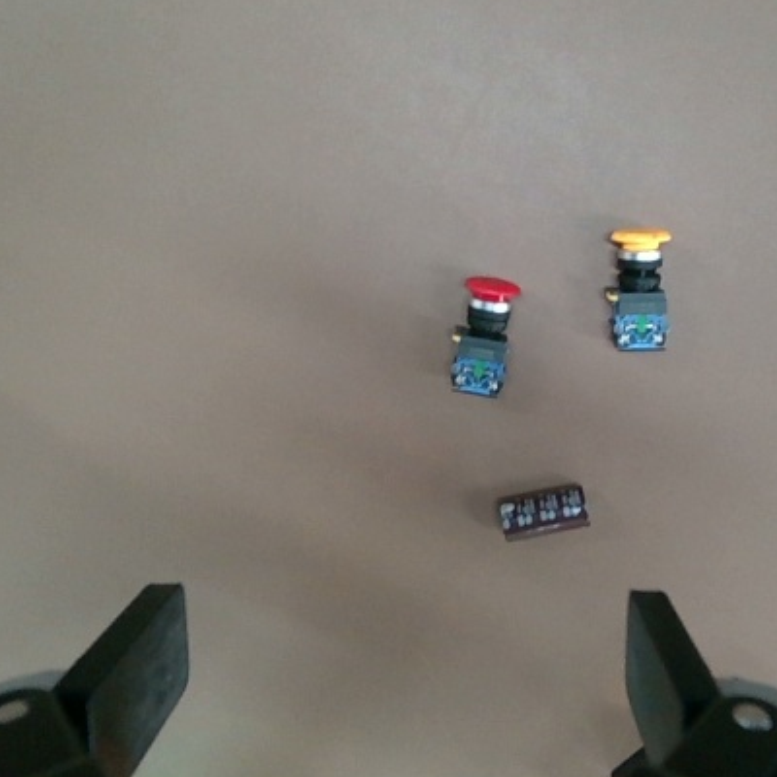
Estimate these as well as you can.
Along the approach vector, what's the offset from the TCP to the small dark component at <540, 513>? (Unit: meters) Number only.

0.358

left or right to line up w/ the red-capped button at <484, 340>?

right

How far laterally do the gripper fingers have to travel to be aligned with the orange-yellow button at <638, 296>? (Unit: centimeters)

13.0 to the right

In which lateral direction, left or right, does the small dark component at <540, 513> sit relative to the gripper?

right

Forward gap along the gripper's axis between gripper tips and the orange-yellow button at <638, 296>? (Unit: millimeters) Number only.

341

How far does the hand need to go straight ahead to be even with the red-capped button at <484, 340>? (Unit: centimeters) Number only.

34.8

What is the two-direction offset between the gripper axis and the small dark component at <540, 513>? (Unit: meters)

0.069 to the right, then 0.109 down

